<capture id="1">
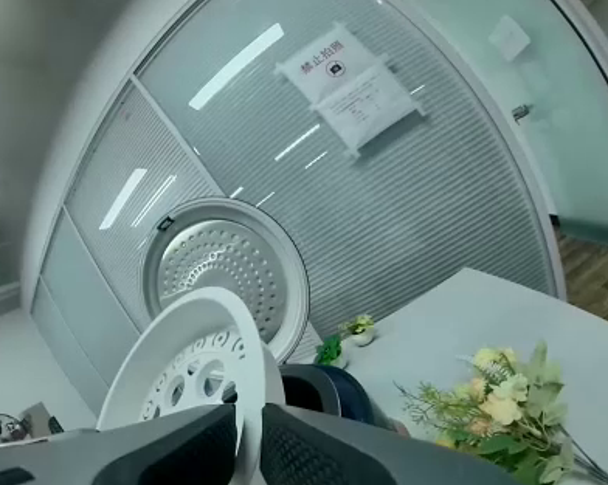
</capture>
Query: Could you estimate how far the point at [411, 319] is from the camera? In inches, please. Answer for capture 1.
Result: 24.0 inches
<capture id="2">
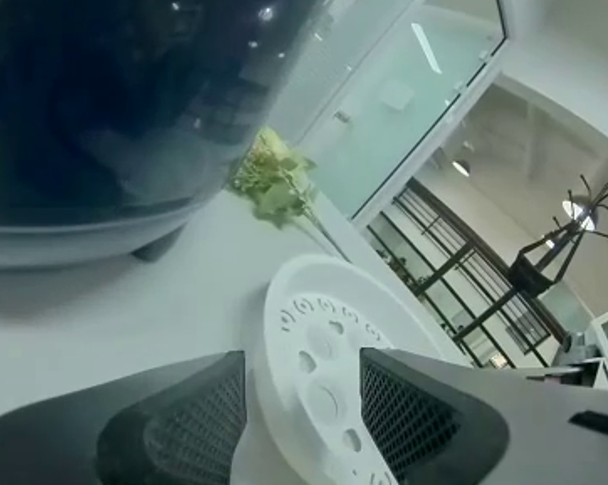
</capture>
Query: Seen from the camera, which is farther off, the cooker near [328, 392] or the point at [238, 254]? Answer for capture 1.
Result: the point at [238, 254]
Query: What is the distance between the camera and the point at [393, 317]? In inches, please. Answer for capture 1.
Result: 27.0 inches
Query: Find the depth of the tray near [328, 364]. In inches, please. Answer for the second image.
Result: 7.6 inches
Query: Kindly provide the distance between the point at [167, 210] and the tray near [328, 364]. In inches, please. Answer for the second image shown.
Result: 6.5 inches
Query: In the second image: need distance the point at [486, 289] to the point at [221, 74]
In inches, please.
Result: 81.1 inches
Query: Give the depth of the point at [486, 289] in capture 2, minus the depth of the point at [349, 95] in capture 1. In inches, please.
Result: 28.5 inches
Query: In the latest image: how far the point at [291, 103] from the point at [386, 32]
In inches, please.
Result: 23.5 inches
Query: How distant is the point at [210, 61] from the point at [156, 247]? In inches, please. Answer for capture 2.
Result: 5.2 inches
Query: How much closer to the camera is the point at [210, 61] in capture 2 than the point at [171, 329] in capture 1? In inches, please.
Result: 4.4 inches
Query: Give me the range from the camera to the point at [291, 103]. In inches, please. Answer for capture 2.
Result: 42.9 inches
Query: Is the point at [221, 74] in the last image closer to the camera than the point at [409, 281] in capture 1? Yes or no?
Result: yes
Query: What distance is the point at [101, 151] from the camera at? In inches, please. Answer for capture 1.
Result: 43.7 inches
